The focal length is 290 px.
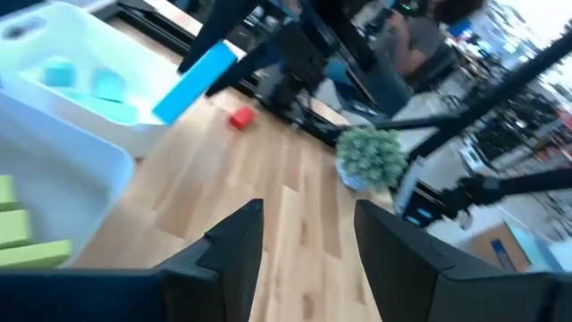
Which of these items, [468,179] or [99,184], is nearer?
[99,184]

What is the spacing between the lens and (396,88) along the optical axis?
174mm

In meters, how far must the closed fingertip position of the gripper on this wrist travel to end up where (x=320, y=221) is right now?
0.442

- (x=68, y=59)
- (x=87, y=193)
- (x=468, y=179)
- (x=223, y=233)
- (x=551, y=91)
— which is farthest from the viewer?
(x=551, y=91)

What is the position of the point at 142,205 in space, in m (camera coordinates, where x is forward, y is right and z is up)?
(0.366, -0.184, -0.053)

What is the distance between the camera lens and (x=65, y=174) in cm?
32.7

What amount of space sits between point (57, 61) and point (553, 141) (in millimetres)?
5908

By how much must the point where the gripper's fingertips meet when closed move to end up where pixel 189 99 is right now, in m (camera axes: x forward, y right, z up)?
(0.065, -0.070, 0.058)

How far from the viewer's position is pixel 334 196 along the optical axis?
0.613 meters

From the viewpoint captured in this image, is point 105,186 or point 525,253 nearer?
point 105,186

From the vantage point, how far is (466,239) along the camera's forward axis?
3253 millimetres

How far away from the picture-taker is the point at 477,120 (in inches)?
25.39

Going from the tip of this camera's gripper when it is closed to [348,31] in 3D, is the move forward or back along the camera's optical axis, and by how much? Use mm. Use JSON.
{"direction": "forward", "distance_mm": 61}

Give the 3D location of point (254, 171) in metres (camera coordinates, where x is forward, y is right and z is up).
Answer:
(0.521, -0.060, -0.014)

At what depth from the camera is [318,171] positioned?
2.090ft

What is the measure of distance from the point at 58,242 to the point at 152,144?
0.562ft

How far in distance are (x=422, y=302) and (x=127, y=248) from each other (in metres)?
0.341

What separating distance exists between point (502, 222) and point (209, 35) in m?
3.890

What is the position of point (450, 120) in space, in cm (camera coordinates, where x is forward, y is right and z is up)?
(66.3, 37.6, 10.0)

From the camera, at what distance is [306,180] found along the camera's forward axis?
593mm

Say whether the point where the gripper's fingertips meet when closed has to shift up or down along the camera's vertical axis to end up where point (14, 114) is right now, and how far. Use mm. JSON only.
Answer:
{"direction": "up", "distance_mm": 67}

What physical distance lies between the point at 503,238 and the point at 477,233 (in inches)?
10.84

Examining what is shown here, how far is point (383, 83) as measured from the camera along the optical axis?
175mm

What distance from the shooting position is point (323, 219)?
547 millimetres

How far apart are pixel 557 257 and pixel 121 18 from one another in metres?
4.408

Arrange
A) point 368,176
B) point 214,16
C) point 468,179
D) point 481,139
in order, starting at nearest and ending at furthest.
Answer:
point 214,16
point 368,176
point 468,179
point 481,139

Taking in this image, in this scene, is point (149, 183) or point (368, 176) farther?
point (368, 176)
